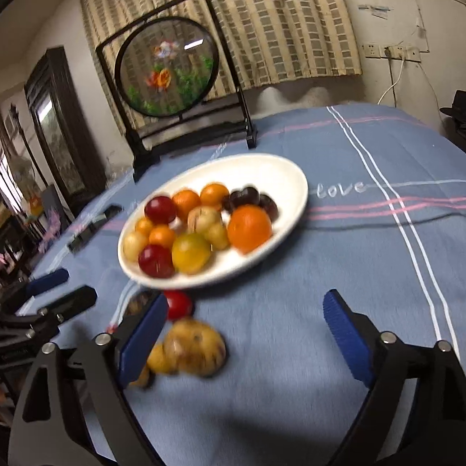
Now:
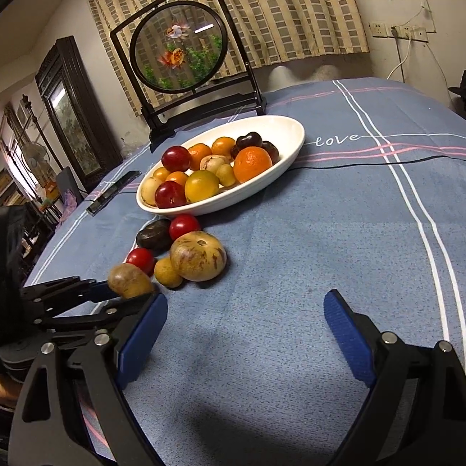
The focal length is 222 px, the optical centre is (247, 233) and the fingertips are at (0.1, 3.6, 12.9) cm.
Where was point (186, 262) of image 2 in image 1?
[183, 363]
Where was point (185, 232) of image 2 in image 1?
[176, 316]
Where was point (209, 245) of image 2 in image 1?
[206, 341]
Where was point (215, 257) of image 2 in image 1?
[214, 358]
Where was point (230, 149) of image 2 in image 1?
[222, 198]
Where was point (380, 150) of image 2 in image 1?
[390, 206]
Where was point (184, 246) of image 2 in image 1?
[179, 343]
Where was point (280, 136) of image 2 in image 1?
[278, 186]
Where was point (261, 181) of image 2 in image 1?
[260, 254]
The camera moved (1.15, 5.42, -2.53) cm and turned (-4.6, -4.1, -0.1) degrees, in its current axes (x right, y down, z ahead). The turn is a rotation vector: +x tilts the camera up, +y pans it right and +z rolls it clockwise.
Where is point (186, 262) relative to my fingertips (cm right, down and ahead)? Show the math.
Same point in image 1: (183, 363)
Lens distortion: too large to triangulate
Depth ≈ 15.7 cm
Right of the camera ≈ -4.5 cm
Down from the camera ≈ 2.1 cm
From the fingertips = (right, down, depth) − fingertips = (-4.5, 2.1, 15.7) − (0.1, 3.6, 12.9) = (-4.6, -1.5, 2.8) cm
Would closing now pinch that exact spot? no
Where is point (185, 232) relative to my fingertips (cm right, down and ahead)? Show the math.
Same point in image 1: (176, 316)
Lens distortion: too large to triangulate
Depth ≈ 20.8 cm
Right of the camera = (x − centre x) × depth ÷ focal length = (185 − 247) × 20.8 ÷ 222 = -5.8 cm
Down from the camera = (y − centre y) × depth ÷ focal length = (232 − 233) × 20.8 ÷ 222 = -0.1 cm
From the fingertips = (right, down, depth) − fingertips = (-5.8, -0.1, 20.8) − (0.1, 3.6, 12.9) = (-5.9, -3.7, 7.9) cm
Would closing now pinch that exact spot? no
